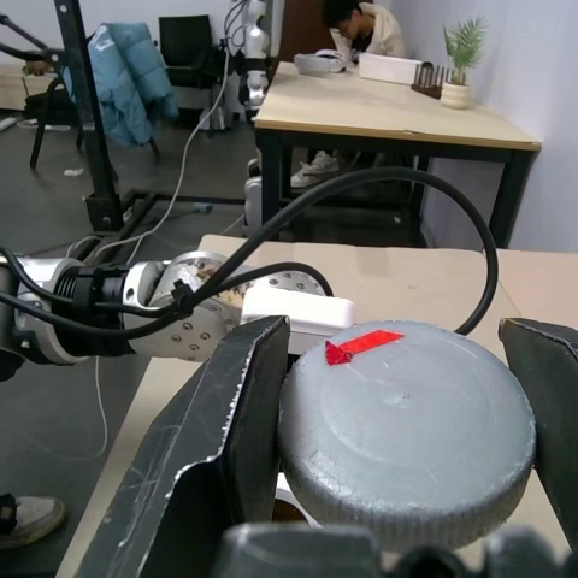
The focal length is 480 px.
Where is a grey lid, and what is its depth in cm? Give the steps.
Pixel: (407, 440)
Edges: (279, 436), (534, 436)
Size in pixels = 534 - 279 = 255 px
True size ≈ 4.2 cm
Depth = focal length · true size / size in pixels = 480 · 4.2 / 255 = 7.9 cm
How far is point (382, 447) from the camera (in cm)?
7.4
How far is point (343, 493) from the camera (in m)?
0.069
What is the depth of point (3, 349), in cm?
28.6
